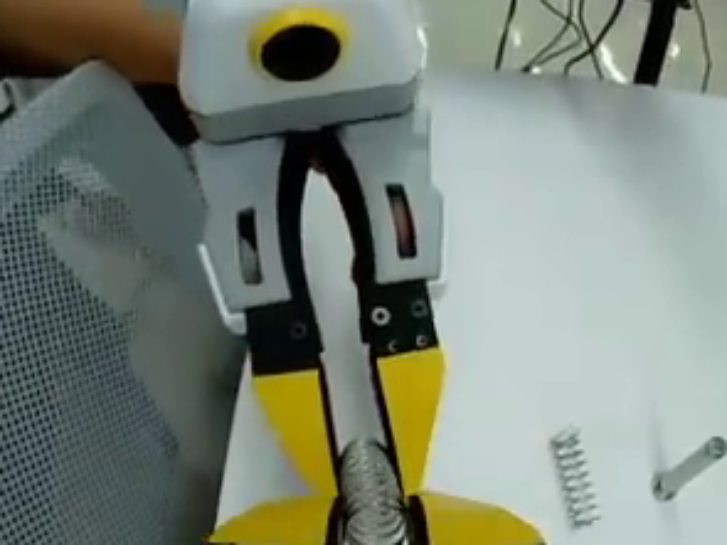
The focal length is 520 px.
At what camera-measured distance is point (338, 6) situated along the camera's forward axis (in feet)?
0.395

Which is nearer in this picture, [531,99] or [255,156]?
[255,156]

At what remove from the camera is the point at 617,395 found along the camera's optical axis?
0.896ft

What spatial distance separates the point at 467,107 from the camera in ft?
1.568

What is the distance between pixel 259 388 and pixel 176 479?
0.171m

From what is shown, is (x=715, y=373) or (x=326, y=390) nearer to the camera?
(x=326, y=390)

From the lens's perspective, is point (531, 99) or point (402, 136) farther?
point (531, 99)

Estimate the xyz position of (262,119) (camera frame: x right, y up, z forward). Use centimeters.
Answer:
(-3.2, 4.9, 15.9)

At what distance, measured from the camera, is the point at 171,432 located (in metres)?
0.284

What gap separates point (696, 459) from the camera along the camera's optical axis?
19.7cm

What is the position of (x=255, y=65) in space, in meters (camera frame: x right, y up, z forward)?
(-0.030, 0.057, 0.134)

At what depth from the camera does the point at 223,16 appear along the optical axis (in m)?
0.119

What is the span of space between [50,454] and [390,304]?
0.578ft

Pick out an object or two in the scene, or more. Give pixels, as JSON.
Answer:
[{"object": "spring", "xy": [375, 496]}]

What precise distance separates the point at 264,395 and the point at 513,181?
0.310 m

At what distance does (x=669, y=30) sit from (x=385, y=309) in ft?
2.061

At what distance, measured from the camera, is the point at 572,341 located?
0.300 metres

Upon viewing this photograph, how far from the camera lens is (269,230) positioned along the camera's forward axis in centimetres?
16.6
